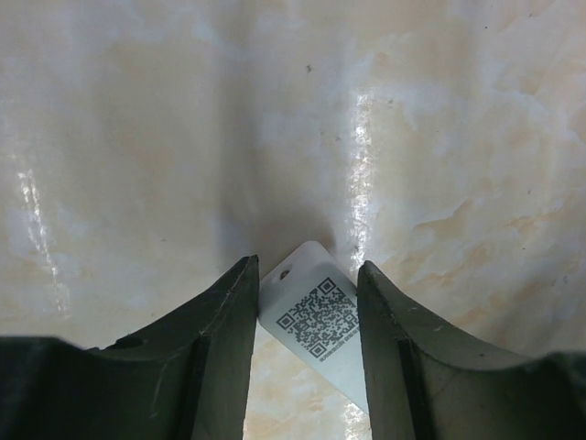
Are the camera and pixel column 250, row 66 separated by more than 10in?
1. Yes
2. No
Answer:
2
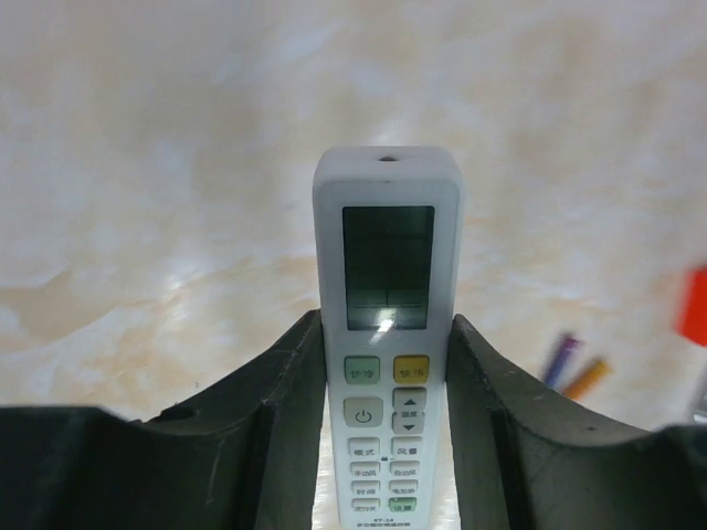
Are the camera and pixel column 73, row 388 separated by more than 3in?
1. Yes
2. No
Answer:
1
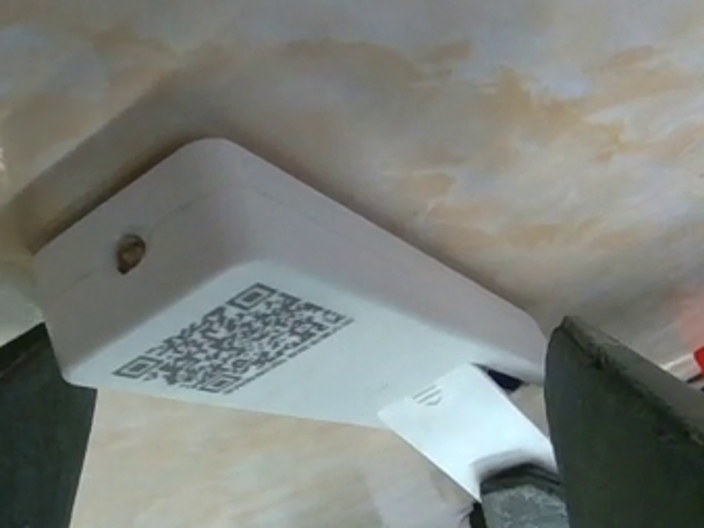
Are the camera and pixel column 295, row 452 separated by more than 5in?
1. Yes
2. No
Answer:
1
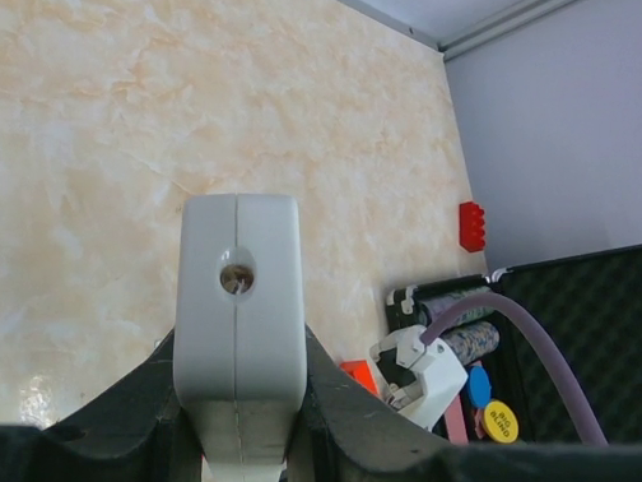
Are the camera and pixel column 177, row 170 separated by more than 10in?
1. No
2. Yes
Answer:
2
